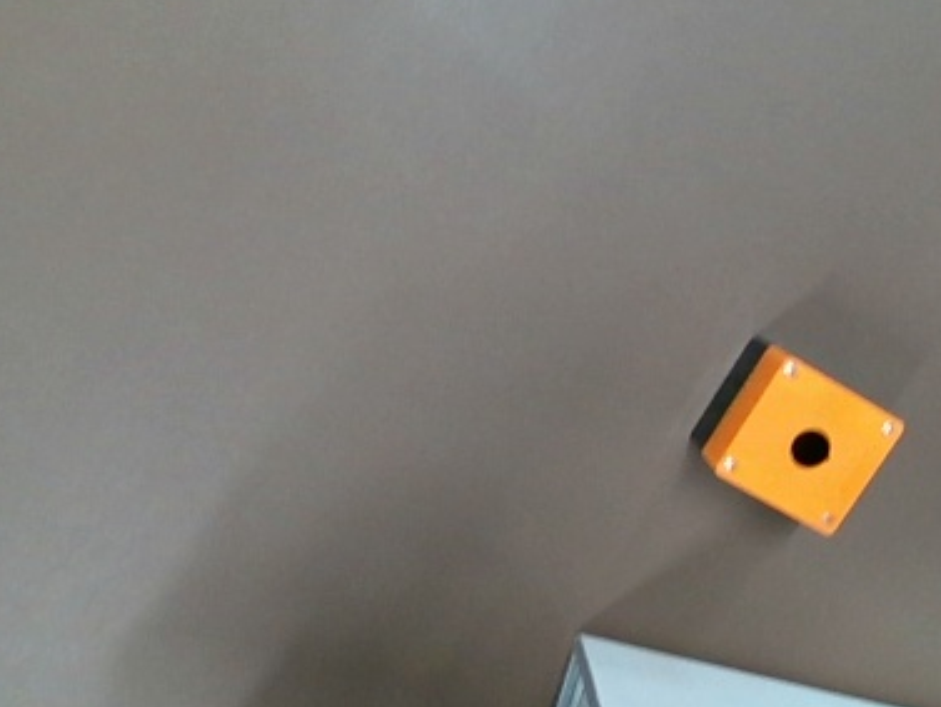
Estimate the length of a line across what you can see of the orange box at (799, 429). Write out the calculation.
Physical span ≈ 7.3 cm
Edges: (759, 498), (830, 378)
Apparent span = √((830 - 759)² + (498 - 378)²) = 139 px
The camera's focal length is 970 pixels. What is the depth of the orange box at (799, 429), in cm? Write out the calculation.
Depth = focal length · physical span / apparent span = 970 · 7.3 / 139 = 50.9 cm
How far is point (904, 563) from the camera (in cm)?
60.0
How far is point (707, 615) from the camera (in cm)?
60.1
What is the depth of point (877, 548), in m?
0.596
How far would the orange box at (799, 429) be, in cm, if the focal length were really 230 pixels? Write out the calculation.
Depth = focal length · physical span / apparent span = 230 · 7.3 / 139 = 12.1 cm
